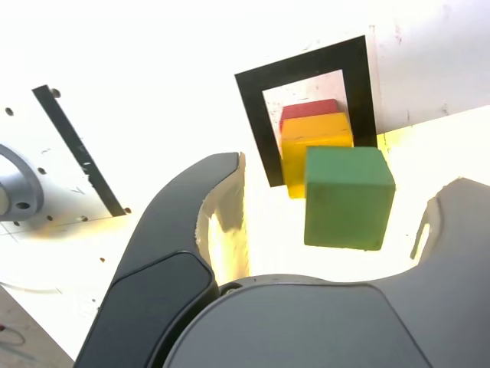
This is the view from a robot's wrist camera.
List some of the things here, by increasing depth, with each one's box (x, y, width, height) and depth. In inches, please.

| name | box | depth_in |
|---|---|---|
| yellow cube | [281, 113, 72, 86] | 6.9 |
| red cube | [279, 99, 62, 33] | 8.8 |

